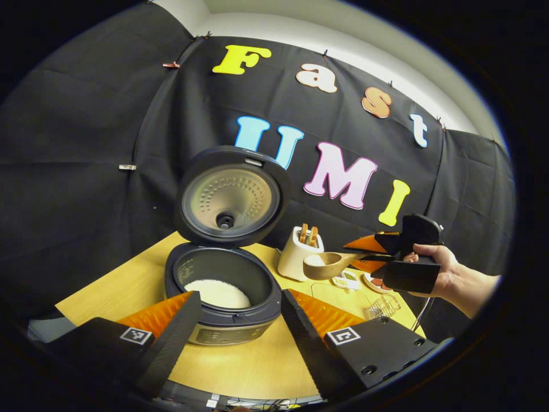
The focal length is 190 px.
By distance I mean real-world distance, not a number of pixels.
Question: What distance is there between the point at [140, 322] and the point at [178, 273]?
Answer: 29.3cm

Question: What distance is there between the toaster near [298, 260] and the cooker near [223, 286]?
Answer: 30.0cm

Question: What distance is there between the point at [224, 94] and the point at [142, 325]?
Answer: 104.6cm

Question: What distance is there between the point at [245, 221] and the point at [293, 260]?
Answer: 30.9cm

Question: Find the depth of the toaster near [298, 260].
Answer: 62.5cm

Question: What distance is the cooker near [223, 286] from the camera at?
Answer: 41.3cm

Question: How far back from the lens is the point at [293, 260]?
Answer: 63.0cm

